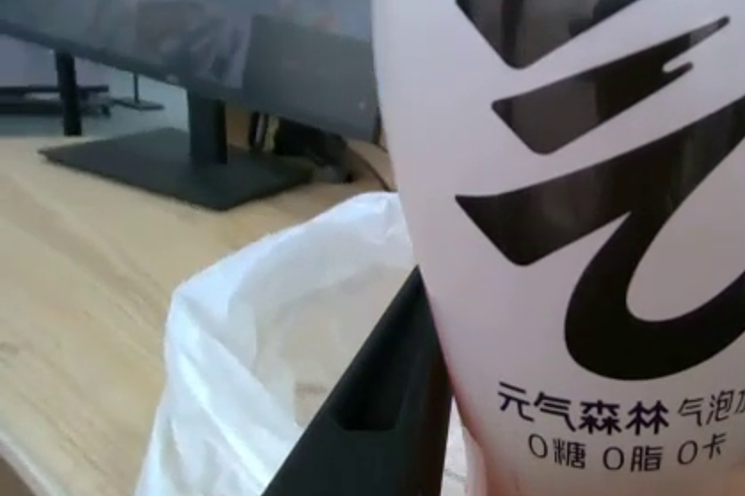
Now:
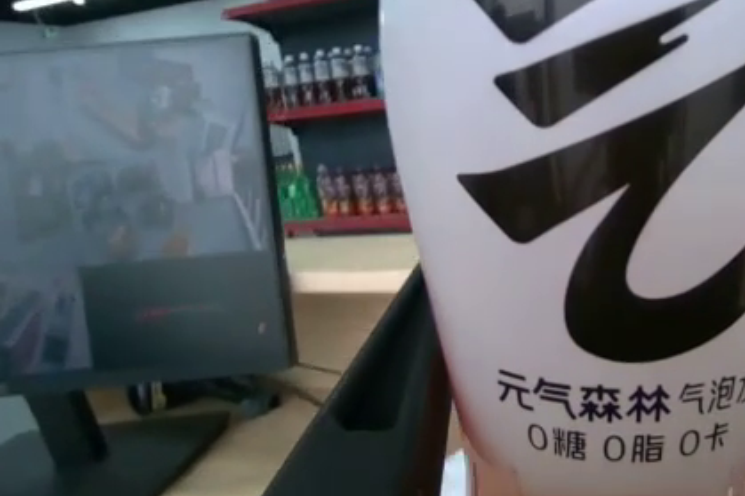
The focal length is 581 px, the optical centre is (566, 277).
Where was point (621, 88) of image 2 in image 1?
moved
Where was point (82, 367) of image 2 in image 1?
[235, 86]
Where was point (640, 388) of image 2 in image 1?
moved
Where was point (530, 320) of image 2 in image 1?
moved
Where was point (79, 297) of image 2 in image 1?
[247, 34]
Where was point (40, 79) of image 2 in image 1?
out of view
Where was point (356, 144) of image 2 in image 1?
hidden
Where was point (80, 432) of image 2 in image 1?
[215, 137]
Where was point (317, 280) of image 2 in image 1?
hidden
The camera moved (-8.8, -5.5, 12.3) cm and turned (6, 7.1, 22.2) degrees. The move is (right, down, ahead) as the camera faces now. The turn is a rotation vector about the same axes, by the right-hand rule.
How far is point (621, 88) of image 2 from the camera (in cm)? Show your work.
Same point in image 1: it moved, so can't triangulate
Depth by eye ≈ 5.8 cm
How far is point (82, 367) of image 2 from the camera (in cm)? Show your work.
Same point in image 1: (235, 86)
Lens distortion: small
Without the rotation = (235, 86) rotated by (-6, -7.1, -22.2) degrees = (99, 298)
Disparity in y = 298 − 367 = -69 px
Pixels from centre = 298 − 277 = 21 px
Depth = (focal length × move down − pixels from centre × move ahead) ÷ disparity = (581 × (-5.5) − 21 × 12.3) ÷ (-69) = (-3195.5 − 258.3) ÷ (-69) = -3453.8 ÷ (-69) = 50.1 cm
